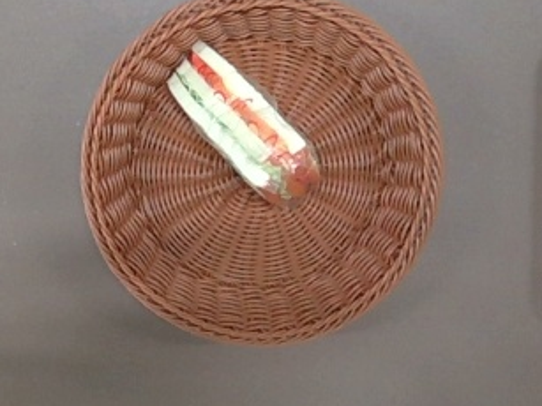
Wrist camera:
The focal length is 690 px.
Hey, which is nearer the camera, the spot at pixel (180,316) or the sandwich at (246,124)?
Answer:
sandwich at (246,124)
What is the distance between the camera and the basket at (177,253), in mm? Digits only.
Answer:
607
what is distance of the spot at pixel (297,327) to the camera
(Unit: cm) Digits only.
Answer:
59.5
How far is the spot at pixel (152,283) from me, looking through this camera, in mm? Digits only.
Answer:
580
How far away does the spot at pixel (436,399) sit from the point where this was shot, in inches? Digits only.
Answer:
26.1
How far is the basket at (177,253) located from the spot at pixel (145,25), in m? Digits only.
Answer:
0.199
